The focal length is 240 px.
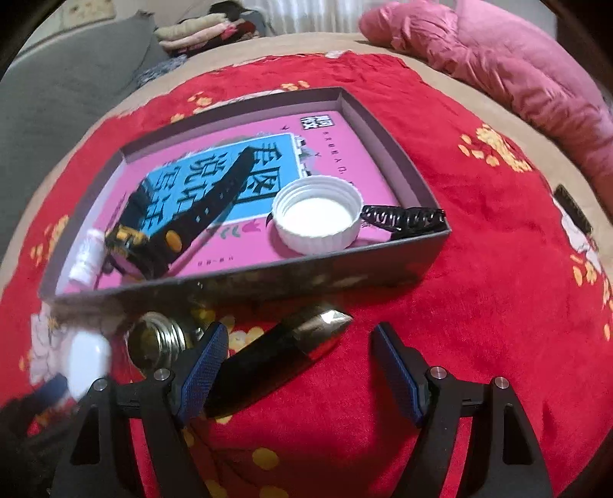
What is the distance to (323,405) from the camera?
0.312 ft

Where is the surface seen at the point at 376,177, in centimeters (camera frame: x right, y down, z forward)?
(5.3, -6.1, 15.7)

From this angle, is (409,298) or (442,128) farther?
(442,128)

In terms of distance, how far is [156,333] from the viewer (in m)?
0.09

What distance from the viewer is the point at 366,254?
93 millimetres

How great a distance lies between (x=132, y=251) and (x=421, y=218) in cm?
14.5

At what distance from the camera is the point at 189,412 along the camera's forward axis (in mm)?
61

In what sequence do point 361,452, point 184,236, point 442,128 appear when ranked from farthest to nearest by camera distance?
point 442,128, point 184,236, point 361,452

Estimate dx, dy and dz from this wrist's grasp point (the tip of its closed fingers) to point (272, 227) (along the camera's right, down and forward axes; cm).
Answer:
(-2.0, -5.8, 1.3)

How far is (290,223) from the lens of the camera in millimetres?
129

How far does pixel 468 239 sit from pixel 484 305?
0.162 feet

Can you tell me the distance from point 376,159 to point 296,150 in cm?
6.9

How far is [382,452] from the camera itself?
0.08 metres

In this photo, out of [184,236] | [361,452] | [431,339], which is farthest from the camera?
[184,236]

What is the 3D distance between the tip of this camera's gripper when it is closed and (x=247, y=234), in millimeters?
66

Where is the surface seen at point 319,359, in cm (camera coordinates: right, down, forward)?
(0.8, 4.7, 10.7)

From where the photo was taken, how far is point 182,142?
0.772ft

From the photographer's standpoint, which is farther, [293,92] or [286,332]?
[293,92]

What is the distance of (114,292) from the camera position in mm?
95

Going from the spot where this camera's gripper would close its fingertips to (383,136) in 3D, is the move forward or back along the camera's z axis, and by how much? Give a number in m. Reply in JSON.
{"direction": "forward", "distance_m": 0.019}

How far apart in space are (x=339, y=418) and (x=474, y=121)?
1.246 feet

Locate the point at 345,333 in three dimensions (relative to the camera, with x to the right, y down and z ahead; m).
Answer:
(0.021, 0.035, 0.112)

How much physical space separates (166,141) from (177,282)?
241mm

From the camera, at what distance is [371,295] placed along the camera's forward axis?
119 millimetres

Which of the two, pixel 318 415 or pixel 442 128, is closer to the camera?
pixel 318 415

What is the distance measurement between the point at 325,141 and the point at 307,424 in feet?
0.69

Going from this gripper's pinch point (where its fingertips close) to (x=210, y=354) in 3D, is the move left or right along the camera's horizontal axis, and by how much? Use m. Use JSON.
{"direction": "left", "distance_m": 0.040}
